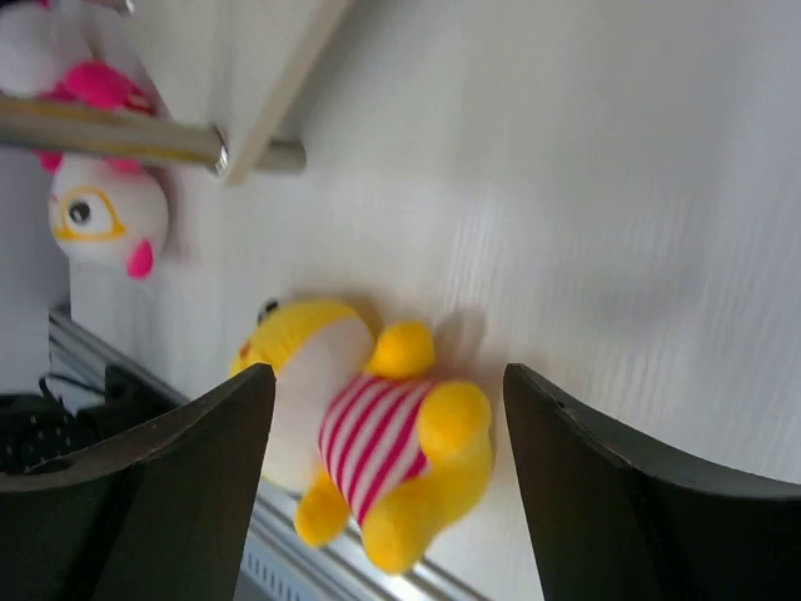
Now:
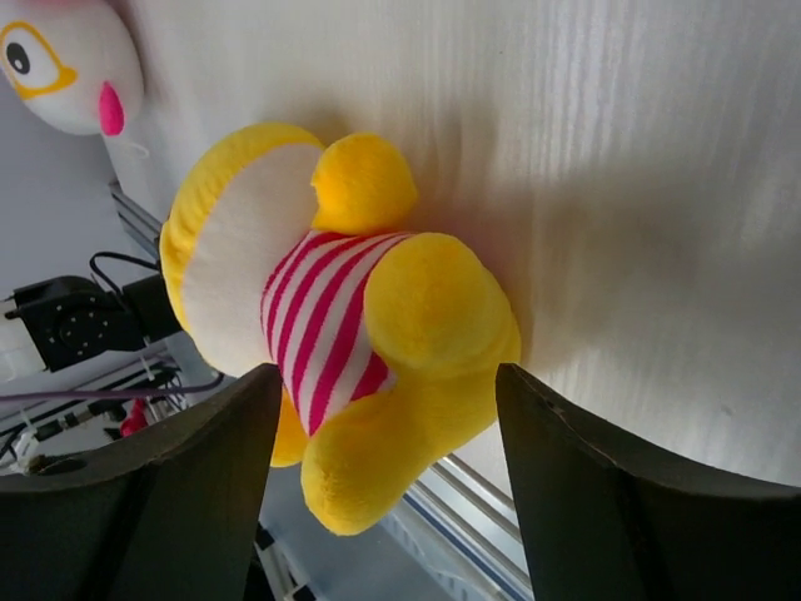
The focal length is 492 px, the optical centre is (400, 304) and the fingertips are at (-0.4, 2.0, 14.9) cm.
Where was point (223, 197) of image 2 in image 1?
[305, 345]
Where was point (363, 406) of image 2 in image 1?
[410, 485]
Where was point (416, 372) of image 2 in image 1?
[446, 464]
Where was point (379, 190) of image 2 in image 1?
[419, 354]
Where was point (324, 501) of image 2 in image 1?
[392, 543]
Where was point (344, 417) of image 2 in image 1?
[398, 492]
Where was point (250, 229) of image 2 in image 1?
[321, 369]
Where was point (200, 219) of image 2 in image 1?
[283, 358]
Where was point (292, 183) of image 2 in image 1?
[350, 341]
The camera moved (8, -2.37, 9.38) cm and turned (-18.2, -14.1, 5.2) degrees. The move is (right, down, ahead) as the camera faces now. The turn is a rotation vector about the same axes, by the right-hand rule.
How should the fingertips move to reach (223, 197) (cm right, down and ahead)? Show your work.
Match in image 1: (305, 345)
Lens distortion: small
Without the rotation = (305, 345) rotated by (18.2, 14.1, -5.2) degrees = (424, 190)
Disparity in x = 424 − 223 = 201 px
Pixels from centre = 424 − 400 = 24 px
Depth = (focal length × move right − pixels from centre × move ahead) ÷ disparity = (492 × 8 − 24 × 9.38) ÷ 201 = (3936 − 225.12) ÷ 201 = 3710.88 ÷ 201 = 18.5 cm
Right of the camera = (x − centre x) × depth ÷ focal length = (223 − 400) × 18.5 ÷ 492 = -6.7 cm
Down from the camera = (y − centre y) × depth ÷ focal length = (197 − 304) × 18.5 ÷ 492 = -4.0 cm
Offset = (right, down, depth) − fingertips = (-6.7, -4.0, 18.5) − (-0.4, 2.0, 14.9) = (-6.3, -6.0, 3.6) cm
Is that point where the fingertips would close? no
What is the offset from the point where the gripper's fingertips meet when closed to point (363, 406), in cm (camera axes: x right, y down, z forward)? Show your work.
Match in image 1: (410, 485)
Lens distortion: small
Without the rotation = (410, 485) rotated by (18.2, 14.1, -5.2) degrees = (540, 317)
Disparity in x = 540 − 363 = 177 px
Pixels from centre = 540 − 400 = 140 px
Depth = (focal length × move right − pixels from centre × move ahead) ÷ disparity = (492 × 8 − 140 × 9.38) ÷ 177 = (3936 − 1313.2) ÷ 177 = 2622.8 ÷ 177 = 14.8 cm
Right of the camera = (x − centre x) × depth ÷ focal length = (363 − 400) × 14.8 ÷ 492 = -1.1 cm
Down from the camera = (y − centre y) × depth ÷ focal length = (406 − 304) × 14.8 ÷ 492 = 3.1 cm
Offset = (right, down, depth) − fingertips = (-1.1, 3.1, 14.8) − (-0.4, 2.0, 14.9) = (-0.7, 1.1, -0.1) cm
Is that point where the fingertips would close? yes
